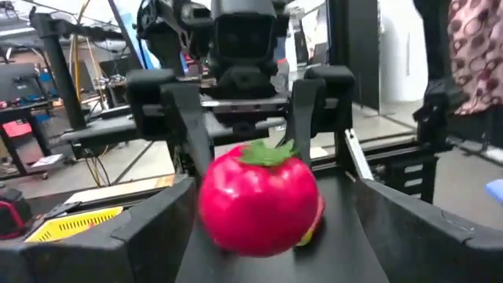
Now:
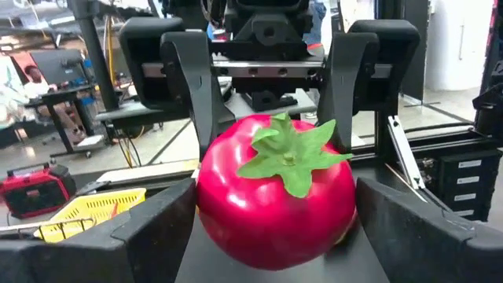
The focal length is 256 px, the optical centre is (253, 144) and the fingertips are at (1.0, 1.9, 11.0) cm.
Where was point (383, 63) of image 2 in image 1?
[332, 97]
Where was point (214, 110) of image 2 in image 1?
[207, 141]
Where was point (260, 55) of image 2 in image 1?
[237, 94]
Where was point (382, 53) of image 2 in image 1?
[330, 90]
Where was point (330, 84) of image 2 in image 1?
[293, 117]
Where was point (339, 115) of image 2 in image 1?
[299, 139]
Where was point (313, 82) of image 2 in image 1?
[280, 113]
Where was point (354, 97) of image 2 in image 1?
[312, 124]
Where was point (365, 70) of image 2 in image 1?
[318, 105]
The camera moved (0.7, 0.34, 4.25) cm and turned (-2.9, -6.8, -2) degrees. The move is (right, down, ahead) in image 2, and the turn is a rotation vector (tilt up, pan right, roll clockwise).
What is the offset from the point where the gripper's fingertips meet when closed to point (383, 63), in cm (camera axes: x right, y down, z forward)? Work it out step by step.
In image 1: (332, 97)
Lens distortion: small, but the shift is too small to rely on once the turn is undone
Depth ≈ 16.9 cm
Right of the camera = (x - centre x) × depth / focal length = (383 - 253) × 16.9 / 256 = 8.6 cm
Down from the camera = (y - centre y) × depth / focal length = (63 - 144) × 16.9 / 256 = -5.3 cm
From the fingertips = (right, down, depth) - fingertips = (8.6, -5.3, 16.9) - (1.0, 1.9, 11.0) = (7.6, -7.2, 5.9) cm
If I closed now, would that point be between the fingertips? no
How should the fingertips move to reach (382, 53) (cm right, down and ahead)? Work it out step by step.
In image 1: (330, 90)
Lens distortion: small
Without the rotation = (330, 90) rotated by (2.9, 6.8, 2) degrees = (368, 77)
Disparity in y = 77 - 53 = 24 px
Pixels from centre = 77 - 144 = -67 px
Depth = (focal length × move down - pixels from centre × move ahead) / disparity = (256 × 0.34 - (-67) × 4.25) / 24 = (87.04 - (-284.75)) / 24 = 371.79 / 24 = 15.5 cm
Right of the camera = (x - centre x) × depth / focal length = (382 - 253) × 15.5 / 256 = 7.8 cm
Down from the camera = (y - centre y) × depth / focal length = (53 - 144) × 15.5 / 256 = -5.5 cm
From the fingertips = (right, down, depth) - fingertips = (7.8, -5.5, 15.5) - (1.0, 1.9, 11.0) = (6.8, -7.4, 4.5) cm
If I closed now, would that point be between the fingertips? no
